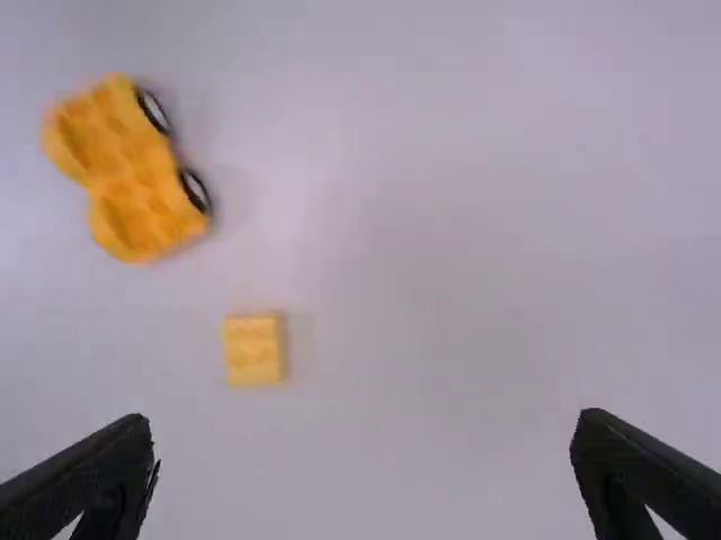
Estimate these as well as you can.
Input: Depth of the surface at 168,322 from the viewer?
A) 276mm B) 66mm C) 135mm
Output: A) 276mm
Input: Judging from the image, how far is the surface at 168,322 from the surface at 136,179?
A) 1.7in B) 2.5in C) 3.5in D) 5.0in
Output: C) 3.5in
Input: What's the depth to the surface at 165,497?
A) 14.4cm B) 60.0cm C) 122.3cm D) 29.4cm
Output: D) 29.4cm
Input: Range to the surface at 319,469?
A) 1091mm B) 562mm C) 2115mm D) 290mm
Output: D) 290mm
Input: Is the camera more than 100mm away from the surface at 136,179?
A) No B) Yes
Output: B) Yes
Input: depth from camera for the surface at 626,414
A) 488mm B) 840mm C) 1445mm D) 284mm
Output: D) 284mm
